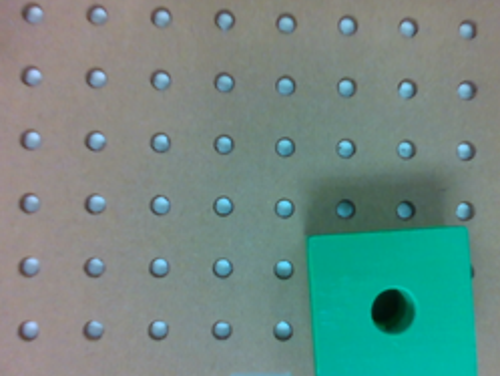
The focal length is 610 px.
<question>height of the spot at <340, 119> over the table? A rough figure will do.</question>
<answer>about 0 in</answer>
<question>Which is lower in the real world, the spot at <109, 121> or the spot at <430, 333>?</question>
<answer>the spot at <109, 121></answer>
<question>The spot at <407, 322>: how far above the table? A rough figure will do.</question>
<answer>about 1 in</answer>
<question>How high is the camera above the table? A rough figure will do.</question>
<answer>about 10 in</answer>
